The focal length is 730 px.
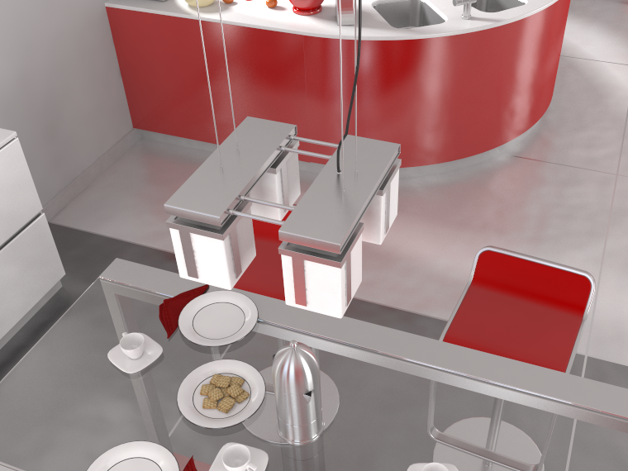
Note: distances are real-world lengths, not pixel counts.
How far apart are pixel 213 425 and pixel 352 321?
48 cm

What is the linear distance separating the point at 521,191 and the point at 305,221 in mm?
3238

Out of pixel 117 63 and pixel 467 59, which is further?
pixel 117 63

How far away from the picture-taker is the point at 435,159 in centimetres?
419

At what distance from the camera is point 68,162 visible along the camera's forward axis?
4.17 meters

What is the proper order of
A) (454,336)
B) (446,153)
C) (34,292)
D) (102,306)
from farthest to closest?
1. (446,153)
2. (34,292)
3. (454,336)
4. (102,306)

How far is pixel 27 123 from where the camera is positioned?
381cm

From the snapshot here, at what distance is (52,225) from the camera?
405 centimetres

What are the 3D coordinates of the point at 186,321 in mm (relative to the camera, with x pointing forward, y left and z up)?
(1986, 344, -234)

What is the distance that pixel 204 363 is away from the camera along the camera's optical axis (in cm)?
188

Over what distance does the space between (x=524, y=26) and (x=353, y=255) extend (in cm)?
317

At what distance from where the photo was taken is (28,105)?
149 inches

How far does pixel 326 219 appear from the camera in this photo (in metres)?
1.13

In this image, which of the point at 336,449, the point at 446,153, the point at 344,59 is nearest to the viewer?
the point at 336,449

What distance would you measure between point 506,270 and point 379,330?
67cm

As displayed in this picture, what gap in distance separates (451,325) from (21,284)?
78.9 inches

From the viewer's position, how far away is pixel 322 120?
4.07m

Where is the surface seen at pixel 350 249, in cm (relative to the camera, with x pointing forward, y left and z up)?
(113, -6, -2)

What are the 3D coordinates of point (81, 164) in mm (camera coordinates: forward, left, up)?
(4271, 1329, 407)

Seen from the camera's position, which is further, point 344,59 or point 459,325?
point 344,59

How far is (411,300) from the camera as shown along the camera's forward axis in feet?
11.4

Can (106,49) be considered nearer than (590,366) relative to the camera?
No

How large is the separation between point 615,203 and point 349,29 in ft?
5.69
